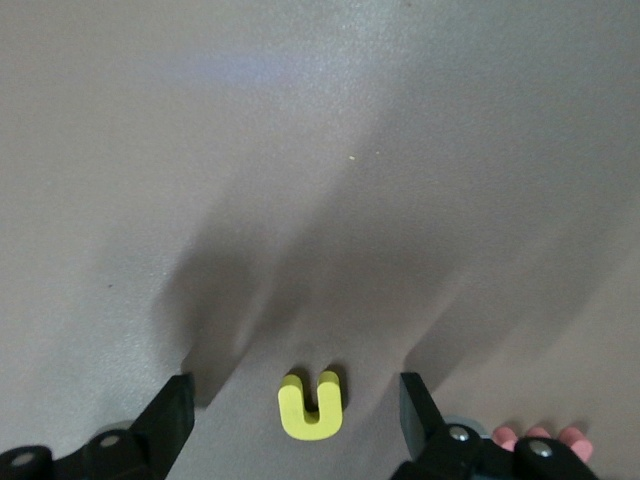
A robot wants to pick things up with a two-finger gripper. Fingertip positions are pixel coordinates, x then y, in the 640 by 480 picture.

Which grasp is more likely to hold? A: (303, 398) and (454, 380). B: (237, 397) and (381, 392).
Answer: B

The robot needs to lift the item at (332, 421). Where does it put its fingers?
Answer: [[253, 406], [366, 400]]

